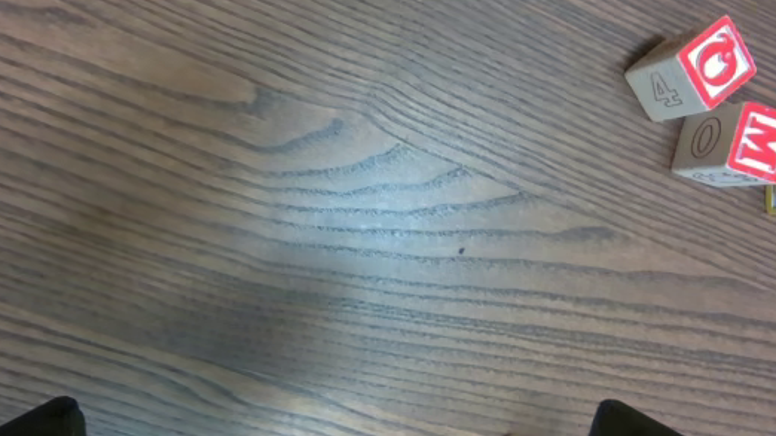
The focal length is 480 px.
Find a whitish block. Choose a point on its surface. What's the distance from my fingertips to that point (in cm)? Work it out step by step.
Where the fingertips would meet: at (326, 427), depth ≈ 9.5 cm
Whitish block: at (696, 67), depth ≈ 20.5 cm
Ahead = object depth - fingertip depth = 20.5 - 9.5 = 11.0 cm
Right of the fingertips ≈ 15.8 cm
Down from the fingertips ≈ -11.5 cm
Total distance = √(ahead² + right² + down²) = √(11.0² + 15.8² + (-11.5)²) = 22.4 cm
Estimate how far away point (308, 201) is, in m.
0.21
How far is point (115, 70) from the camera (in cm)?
19.7
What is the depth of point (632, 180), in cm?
23.9
